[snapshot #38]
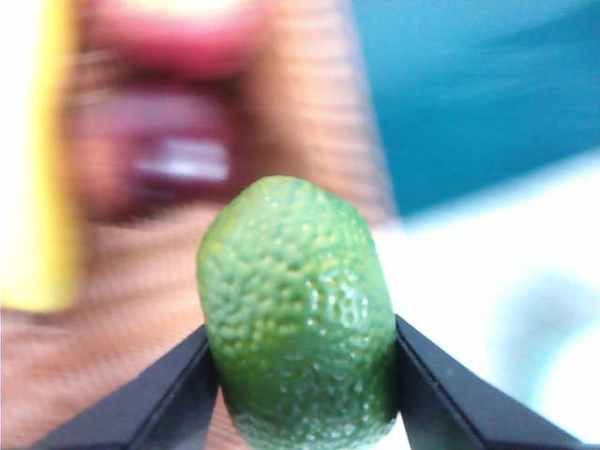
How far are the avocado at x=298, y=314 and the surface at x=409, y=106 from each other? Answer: 21.7 cm
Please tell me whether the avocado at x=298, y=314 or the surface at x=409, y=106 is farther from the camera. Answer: The surface at x=409, y=106
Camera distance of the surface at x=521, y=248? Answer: 28.5 cm
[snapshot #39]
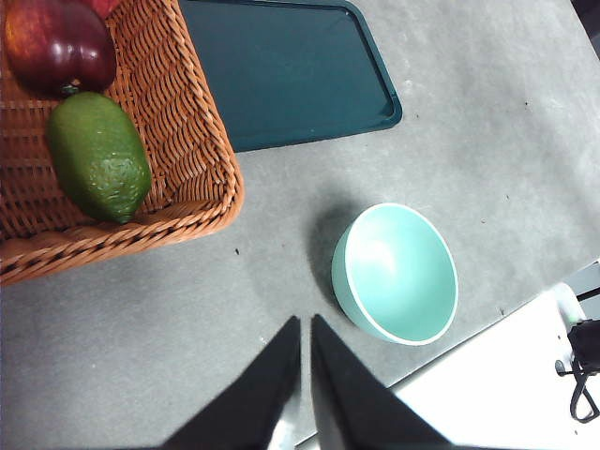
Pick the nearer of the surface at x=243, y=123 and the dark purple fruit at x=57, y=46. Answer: The dark purple fruit at x=57, y=46
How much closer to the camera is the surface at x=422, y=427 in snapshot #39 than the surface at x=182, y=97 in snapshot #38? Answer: 11.6 cm
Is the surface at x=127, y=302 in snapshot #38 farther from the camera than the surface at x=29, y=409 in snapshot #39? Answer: No
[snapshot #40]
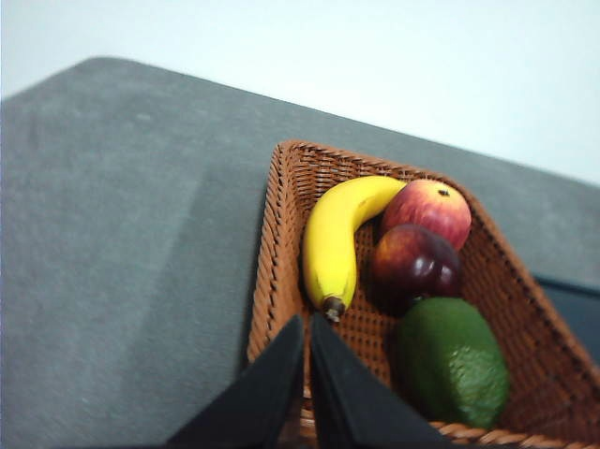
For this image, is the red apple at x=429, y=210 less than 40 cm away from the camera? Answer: Yes
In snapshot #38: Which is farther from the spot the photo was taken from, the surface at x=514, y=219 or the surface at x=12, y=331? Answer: The surface at x=514, y=219
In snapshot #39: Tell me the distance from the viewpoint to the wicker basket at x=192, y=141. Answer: 30.8 cm
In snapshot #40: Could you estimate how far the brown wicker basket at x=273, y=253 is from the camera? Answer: 24.4 cm
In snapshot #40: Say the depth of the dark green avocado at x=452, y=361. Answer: 22.3 cm
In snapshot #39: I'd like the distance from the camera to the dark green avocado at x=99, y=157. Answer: 25.5 cm
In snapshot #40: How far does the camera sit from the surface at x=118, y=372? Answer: 22.4 cm
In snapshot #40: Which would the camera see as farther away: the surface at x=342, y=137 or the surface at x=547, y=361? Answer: The surface at x=342, y=137
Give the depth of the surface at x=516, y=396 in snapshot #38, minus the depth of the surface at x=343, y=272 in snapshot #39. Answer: -6.1 cm
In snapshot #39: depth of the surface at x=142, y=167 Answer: 27.4 cm
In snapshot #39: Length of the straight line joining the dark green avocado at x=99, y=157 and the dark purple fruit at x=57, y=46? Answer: 7.4 cm
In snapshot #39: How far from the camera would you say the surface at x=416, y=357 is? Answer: 40.6 cm
